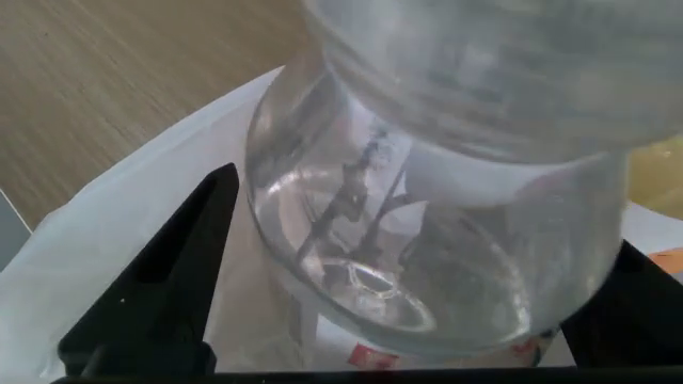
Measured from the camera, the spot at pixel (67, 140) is 0.220m away.
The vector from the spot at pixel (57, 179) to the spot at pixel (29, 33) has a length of 0.164m.
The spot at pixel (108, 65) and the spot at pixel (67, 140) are 0.075m apart.
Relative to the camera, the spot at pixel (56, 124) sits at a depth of 0.227m.
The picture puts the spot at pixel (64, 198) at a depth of 0.196m.
